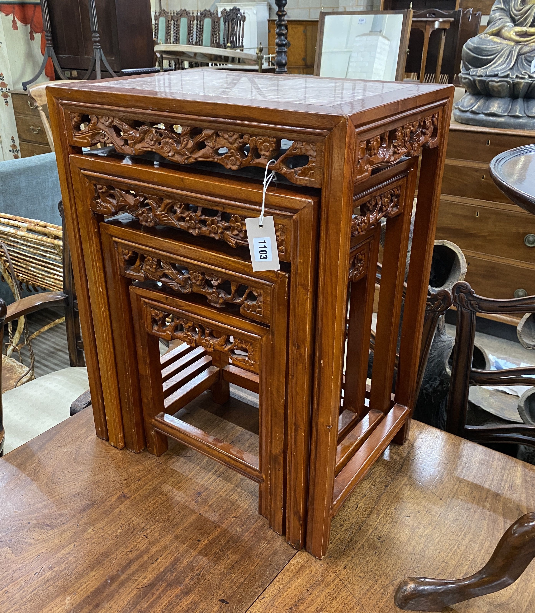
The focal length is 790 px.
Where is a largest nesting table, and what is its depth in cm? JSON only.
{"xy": [205, 257], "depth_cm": 115.8}
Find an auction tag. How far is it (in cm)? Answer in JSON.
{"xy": [262, 244], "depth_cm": 106.4}
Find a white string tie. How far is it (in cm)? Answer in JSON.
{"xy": [265, 187], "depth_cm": 103.8}
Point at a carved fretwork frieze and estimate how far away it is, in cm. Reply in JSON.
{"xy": [199, 144], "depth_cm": 111.7}
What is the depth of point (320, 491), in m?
1.182
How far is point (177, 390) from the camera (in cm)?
154.4
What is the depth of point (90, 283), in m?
1.328
